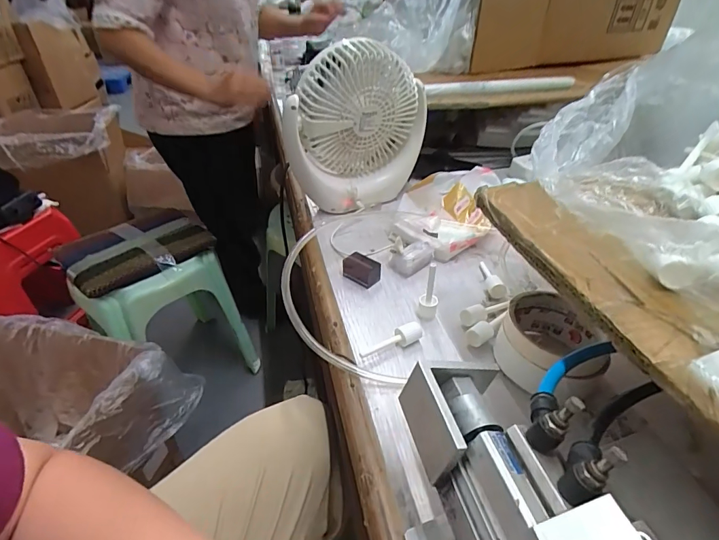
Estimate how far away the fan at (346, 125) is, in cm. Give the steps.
Opposite edges: (355, 37), (354, 211)
Actual size ≈ 24.0 cm
Size in the image = √((355 − 354)² + (211 − 37)²) = 174 px
Focal length ≈ 410 px
Distance = focal length × actual size / size in the image = 410 × 24.0 / 174 = 56.6 cm
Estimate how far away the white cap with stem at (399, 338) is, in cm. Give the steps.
Opposite edges: (362, 358), (421, 327)
Actual size ≈ 6.3 cm
Size in the image = √((421 − 362)² + (358 − 327)²) = 67 px
Distance = focal length × actual size / size in the image = 410 × 6.3 / 67 = 38.6 cm
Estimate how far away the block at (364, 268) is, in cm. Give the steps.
Opposite edges: (342, 260), (380, 279)
Actual size ≈ 4.9 cm
Size in the image = √((380 − 342)² + (279 − 260)²) = 42 px
Distance = focal length × actual size / size in the image = 410 × 4.9 / 42 = 47.8 cm
